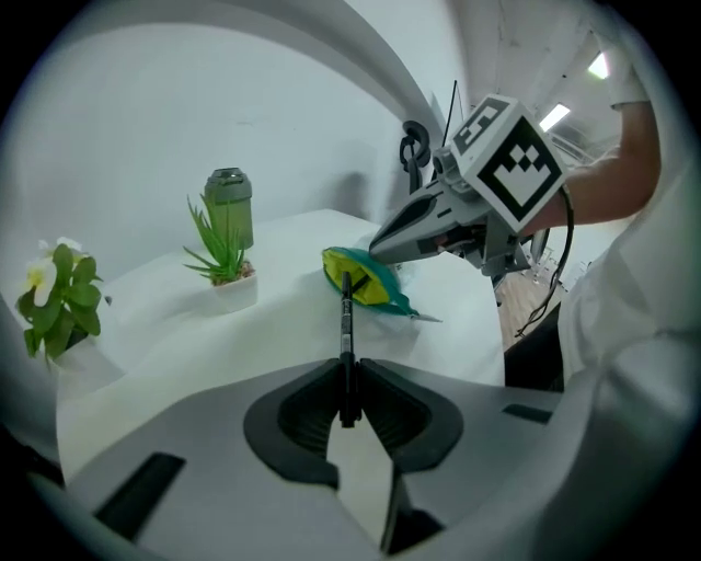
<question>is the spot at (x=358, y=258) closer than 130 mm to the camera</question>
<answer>no</answer>
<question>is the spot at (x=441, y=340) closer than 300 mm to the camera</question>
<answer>yes</answer>
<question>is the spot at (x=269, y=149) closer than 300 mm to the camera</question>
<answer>no</answer>
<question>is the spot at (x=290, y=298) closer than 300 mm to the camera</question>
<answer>yes</answer>
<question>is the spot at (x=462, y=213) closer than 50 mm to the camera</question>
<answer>no</answer>
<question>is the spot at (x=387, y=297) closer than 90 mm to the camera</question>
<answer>no</answer>
